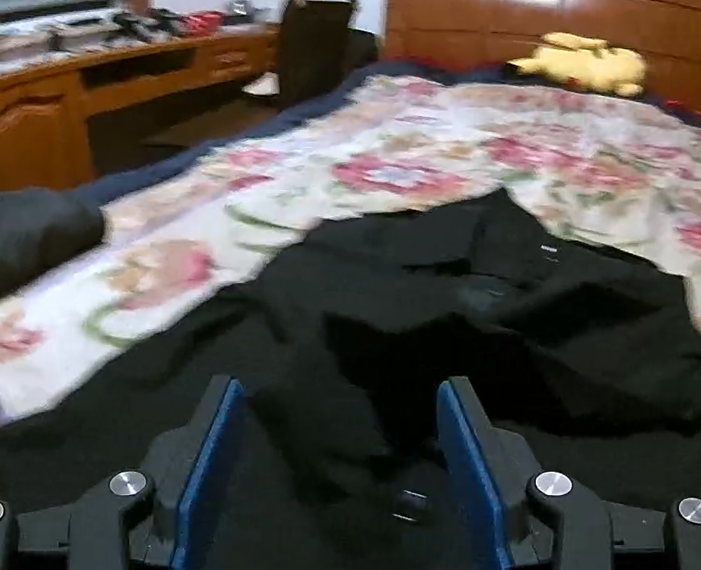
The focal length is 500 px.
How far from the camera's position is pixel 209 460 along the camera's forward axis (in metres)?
0.083

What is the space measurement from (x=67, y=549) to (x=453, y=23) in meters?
1.945

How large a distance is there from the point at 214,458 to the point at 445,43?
1.906 m

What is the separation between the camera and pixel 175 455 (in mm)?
82

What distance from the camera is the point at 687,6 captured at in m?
1.328

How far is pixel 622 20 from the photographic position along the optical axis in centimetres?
144.4

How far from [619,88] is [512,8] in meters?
0.481

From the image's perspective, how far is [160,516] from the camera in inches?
2.68

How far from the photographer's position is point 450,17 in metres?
1.667

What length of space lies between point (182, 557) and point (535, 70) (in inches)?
69.74

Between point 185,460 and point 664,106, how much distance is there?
74.78 inches

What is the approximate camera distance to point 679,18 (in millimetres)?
1357

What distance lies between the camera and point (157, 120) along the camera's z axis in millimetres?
1615

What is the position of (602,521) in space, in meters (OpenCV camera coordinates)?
(0.039, 0.037, 0.066)

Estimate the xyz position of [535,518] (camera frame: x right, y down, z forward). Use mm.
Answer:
(30, 38, 72)

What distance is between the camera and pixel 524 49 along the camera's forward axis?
1610 mm

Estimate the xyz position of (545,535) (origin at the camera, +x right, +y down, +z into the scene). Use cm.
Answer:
(3.1, 4.0, 6.9)
